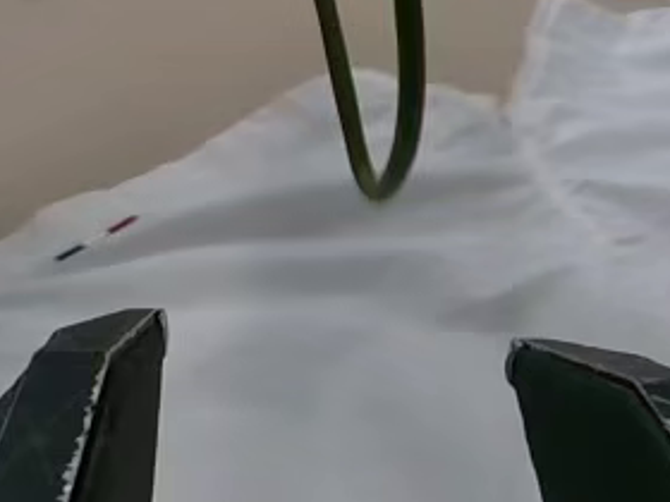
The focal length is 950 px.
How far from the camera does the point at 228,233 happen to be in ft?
1.287

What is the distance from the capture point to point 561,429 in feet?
0.295

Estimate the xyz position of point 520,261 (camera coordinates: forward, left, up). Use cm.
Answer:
(35.3, -6.8, -0.4)

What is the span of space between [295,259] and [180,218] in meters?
0.058

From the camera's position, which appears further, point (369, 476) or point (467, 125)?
point (467, 125)

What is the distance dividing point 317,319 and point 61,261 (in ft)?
0.389

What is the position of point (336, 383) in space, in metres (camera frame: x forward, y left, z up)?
(0.323, 0.000, -0.045)

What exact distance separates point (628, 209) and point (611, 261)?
3.2 cm

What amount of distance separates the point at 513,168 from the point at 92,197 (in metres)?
0.185

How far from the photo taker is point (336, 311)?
0.351m

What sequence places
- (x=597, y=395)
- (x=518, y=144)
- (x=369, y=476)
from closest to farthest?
(x=597, y=395)
(x=369, y=476)
(x=518, y=144)

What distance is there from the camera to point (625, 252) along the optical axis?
350mm

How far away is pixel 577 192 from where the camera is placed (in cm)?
37.9

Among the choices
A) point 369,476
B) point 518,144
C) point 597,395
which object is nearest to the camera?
point 597,395

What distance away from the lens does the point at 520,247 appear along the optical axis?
35.9 cm

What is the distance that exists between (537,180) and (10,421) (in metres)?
0.342

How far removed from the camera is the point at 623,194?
375 millimetres

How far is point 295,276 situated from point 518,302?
0.285ft

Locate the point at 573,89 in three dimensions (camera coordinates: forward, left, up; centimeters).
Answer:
(44.2, -10.8, 7.4)

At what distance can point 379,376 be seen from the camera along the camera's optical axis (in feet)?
1.060

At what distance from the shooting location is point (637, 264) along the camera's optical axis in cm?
34.5
